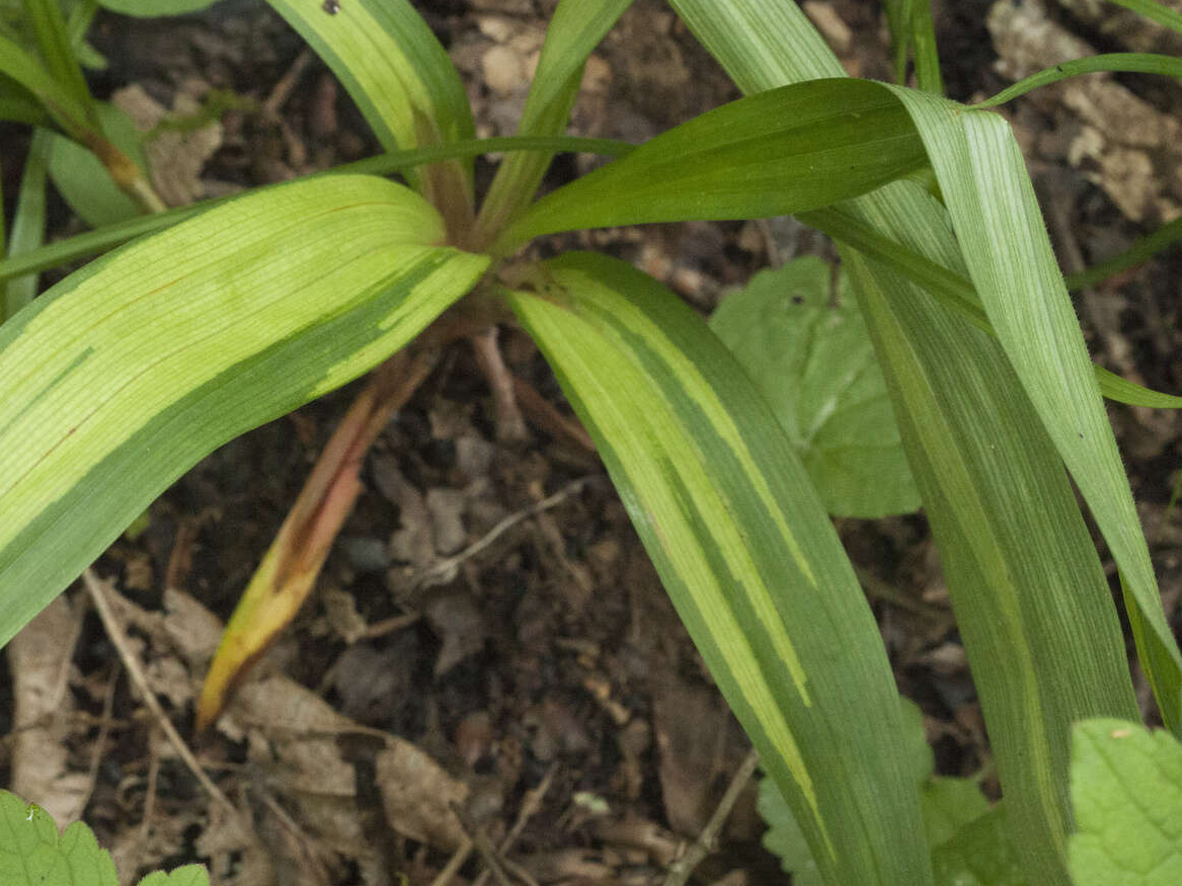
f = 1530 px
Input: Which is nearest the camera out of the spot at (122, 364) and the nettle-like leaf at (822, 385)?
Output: the spot at (122, 364)
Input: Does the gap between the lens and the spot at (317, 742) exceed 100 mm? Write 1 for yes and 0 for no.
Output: 1
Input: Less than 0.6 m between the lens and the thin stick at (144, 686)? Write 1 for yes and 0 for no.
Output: 1
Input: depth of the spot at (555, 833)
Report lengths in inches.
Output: around 9.8 in
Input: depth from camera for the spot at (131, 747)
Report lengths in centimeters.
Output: around 25.5 cm
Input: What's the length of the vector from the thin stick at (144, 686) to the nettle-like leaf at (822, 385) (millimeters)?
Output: around 121 mm
